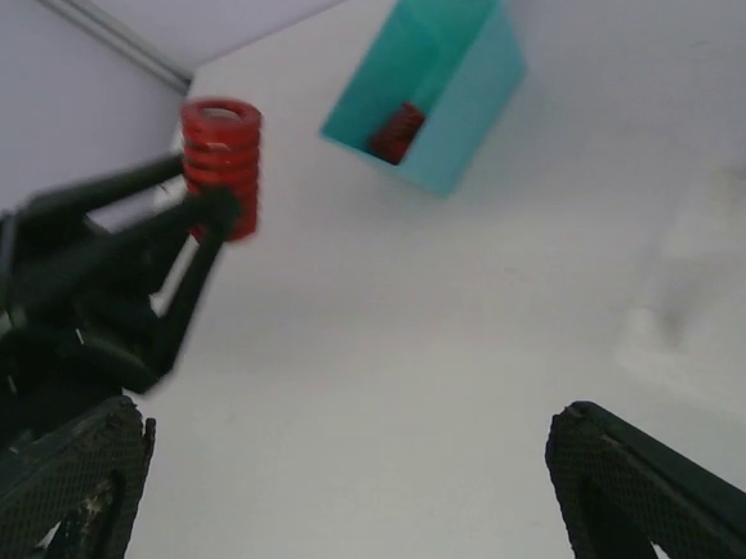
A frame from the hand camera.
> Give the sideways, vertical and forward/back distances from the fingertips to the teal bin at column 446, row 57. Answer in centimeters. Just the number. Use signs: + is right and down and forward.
9.5, -3.0, 41.4
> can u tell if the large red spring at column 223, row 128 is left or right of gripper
left
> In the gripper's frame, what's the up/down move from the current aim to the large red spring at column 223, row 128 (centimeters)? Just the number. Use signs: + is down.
-3.4
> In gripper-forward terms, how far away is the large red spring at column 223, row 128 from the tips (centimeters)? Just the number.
10.2
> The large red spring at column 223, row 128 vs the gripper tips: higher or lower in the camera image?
higher
